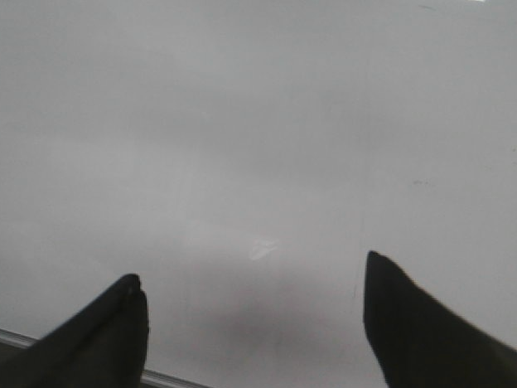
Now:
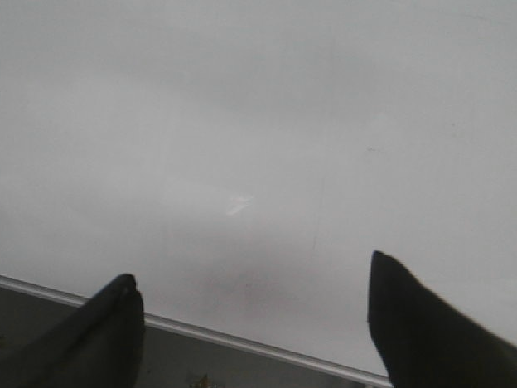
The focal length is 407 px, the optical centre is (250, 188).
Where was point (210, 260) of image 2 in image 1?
[232, 312]
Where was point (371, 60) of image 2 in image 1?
[413, 79]
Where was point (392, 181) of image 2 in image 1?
[442, 218]
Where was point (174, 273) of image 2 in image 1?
[192, 326]
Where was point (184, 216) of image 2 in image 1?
[203, 262]
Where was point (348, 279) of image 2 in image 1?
hidden
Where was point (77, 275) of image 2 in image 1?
hidden
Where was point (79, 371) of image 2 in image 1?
on the gripper
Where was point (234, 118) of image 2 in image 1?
[258, 151]
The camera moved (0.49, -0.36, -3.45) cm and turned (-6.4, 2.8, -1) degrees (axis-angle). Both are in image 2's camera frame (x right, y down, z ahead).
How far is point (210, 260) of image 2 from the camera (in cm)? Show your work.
In image 1: (232, 312)
Lens distortion: small
With the camera's turn undone = (232, 312) rotated by (6.4, -2.8, 1) degrees = (211, 264)
Shift in y = 264 - 260 = 4 px, too small to triangulate
Depth ~ 38.7 cm
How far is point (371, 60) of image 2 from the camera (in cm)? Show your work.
In image 1: (413, 79)
Lens distortion: small
With the camera's turn undone = (413, 79) rotated by (6.4, -2.8, 1) degrees = (398, 34)
Shift in x = 398 - 371 = 27 px
Pixels from centre = 398 - 250 = 148 px
Depth = (focal length * move right - pixels from centre * move ahead) / shift = (407 * 0.49 - 148 * (-3.45)) / 27 = (199.43 - (-510.6)) / 27 = 710.03 / 27 = 26.3 cm
